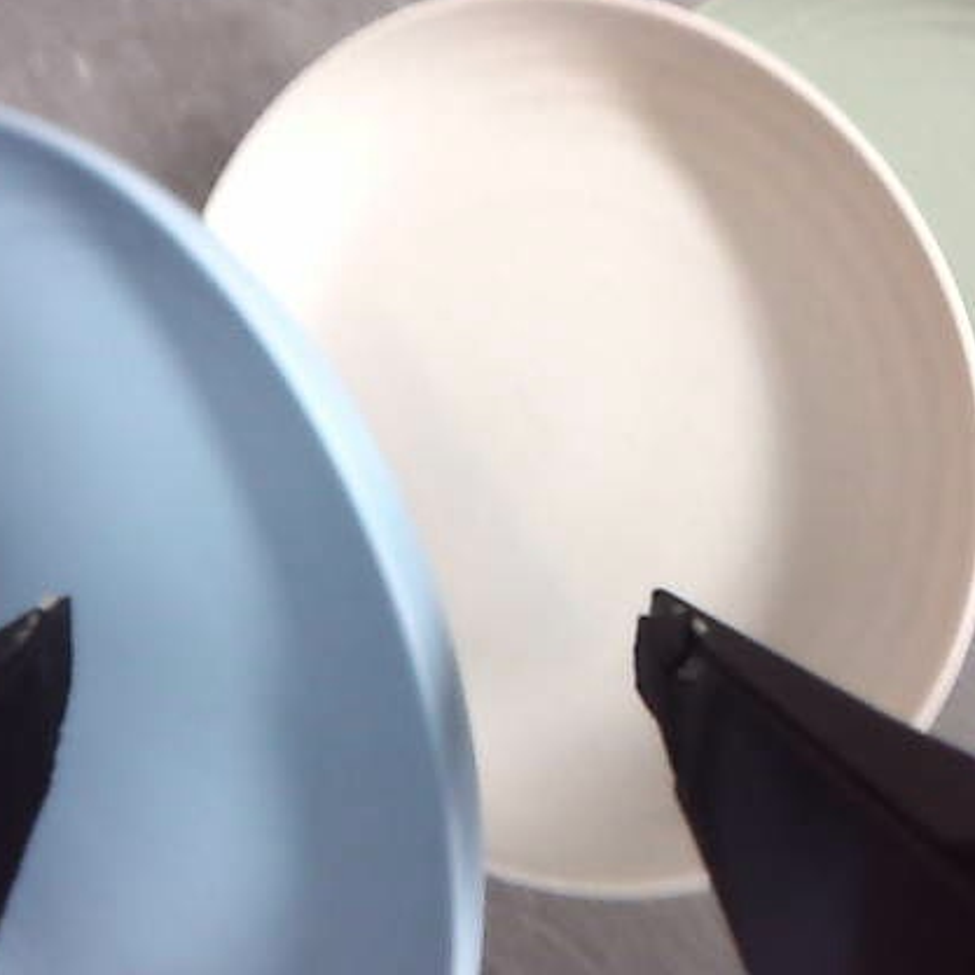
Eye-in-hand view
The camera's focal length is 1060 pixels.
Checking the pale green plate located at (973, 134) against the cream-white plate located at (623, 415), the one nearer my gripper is the cream-white plate.
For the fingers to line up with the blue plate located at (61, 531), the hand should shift 5 cm to the left.
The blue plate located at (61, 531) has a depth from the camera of 20 cm.
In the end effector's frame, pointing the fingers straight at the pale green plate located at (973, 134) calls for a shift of 19 cm to the right and 4 cm up.
